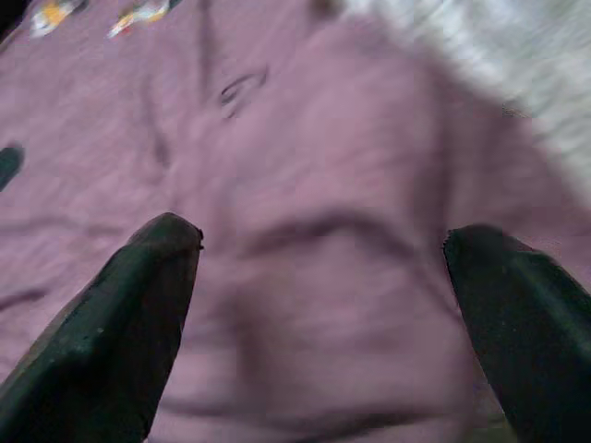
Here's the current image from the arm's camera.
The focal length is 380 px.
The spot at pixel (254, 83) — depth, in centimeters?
It's 25.6 centimeters away.
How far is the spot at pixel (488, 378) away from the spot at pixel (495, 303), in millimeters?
About 18 millimeters.
